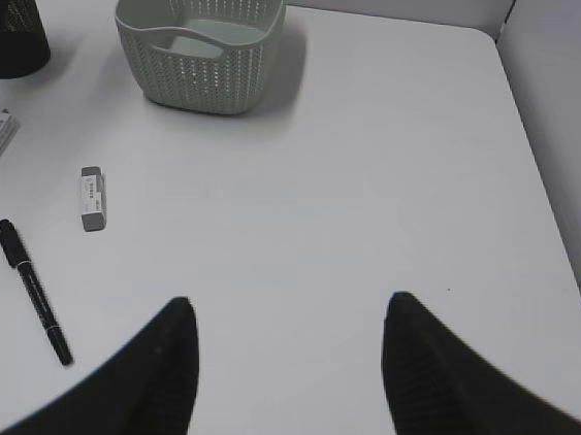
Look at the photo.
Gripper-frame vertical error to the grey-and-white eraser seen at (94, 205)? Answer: 3.1 in down.
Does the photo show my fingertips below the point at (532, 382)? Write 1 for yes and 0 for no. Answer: 0.
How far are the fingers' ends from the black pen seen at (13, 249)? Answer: About 13.2 in.
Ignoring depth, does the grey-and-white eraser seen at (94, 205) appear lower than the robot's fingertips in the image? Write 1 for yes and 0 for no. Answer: 0.
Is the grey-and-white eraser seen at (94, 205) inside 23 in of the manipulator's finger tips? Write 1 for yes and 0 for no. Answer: 1
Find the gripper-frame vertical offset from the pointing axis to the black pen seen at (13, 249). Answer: 3.9 in down.
